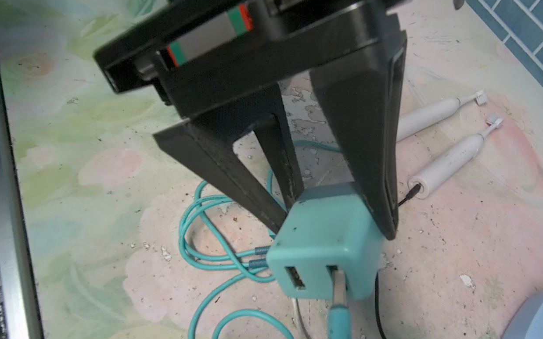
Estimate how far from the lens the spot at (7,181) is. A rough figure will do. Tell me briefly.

25 cm or so.

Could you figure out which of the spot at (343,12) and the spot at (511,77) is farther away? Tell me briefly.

My answer is the spot at (511,77).

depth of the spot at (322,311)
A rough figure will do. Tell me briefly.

It's roughly 22 cm from the lens.

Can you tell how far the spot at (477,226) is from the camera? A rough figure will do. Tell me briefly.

28 cm or so.

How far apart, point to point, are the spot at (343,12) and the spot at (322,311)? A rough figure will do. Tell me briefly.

Around 21 cm.

